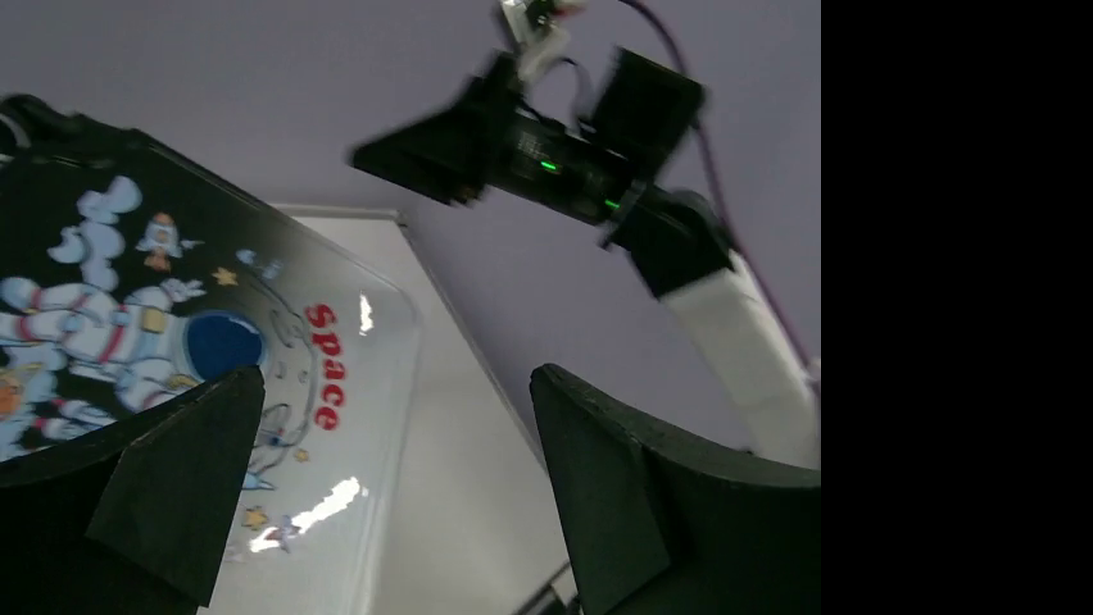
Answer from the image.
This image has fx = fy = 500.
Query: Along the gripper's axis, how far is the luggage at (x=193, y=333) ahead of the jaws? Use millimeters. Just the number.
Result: 144
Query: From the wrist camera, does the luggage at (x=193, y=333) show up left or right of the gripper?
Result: left
